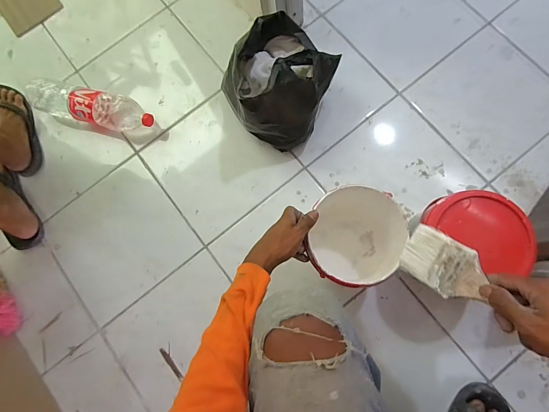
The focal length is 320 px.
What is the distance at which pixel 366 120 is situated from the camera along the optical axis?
0.777 m

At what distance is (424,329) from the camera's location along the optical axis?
0.686 meters

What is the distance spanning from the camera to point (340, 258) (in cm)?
72.2

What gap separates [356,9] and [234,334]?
0.843 meters

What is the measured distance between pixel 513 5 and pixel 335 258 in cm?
76.8

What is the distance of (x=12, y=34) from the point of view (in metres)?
0.930

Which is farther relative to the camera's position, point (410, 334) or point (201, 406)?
point (410, 334)

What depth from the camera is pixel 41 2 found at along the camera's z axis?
941mm

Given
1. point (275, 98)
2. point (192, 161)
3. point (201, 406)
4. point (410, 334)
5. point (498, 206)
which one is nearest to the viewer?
point (201, 406)

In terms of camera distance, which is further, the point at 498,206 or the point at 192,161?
the point at 192,161

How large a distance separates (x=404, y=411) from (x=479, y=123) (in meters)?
0.663

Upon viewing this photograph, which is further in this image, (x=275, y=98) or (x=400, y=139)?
(x=400, y=139)

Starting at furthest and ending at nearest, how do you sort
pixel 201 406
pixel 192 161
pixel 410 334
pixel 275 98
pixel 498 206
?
1. pixel 192 161
2. pixel 410 334
3. pixel 275 98
4. pixel 498 206
5. pixel 201 406

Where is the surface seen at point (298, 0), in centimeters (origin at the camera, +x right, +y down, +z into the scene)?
(5.7, -48.1, 74.9)

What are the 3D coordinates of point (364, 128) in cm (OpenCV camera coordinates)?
(22.1, -18.9, 77.4)

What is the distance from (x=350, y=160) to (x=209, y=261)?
410 millimetres

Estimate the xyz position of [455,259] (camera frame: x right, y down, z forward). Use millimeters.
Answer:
(240, 70, 415)

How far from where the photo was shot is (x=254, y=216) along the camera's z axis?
762mm

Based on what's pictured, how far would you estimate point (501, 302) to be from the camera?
0.350 m

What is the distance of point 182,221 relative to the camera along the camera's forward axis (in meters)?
0.773

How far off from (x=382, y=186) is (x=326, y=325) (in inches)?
18.42

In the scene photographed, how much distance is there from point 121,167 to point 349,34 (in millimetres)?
670

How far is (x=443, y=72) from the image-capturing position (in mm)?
765
